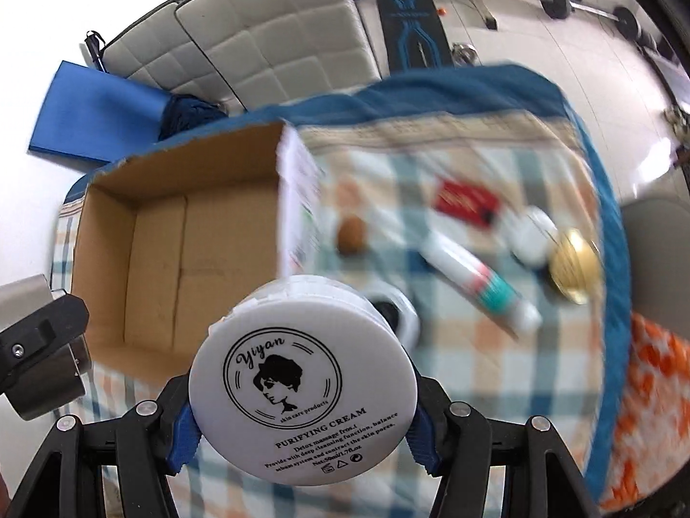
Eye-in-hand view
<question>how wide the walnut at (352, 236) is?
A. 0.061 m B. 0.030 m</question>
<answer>B.</answer>
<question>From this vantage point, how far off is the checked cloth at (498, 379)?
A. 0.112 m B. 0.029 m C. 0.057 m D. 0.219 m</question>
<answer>D.</answer>
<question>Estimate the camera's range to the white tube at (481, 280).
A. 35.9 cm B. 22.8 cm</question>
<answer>B.</answer>
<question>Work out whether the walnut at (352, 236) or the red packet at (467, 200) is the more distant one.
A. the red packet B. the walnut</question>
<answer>B.</answer>
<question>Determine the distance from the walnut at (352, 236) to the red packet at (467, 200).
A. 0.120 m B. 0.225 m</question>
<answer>A.</answer>
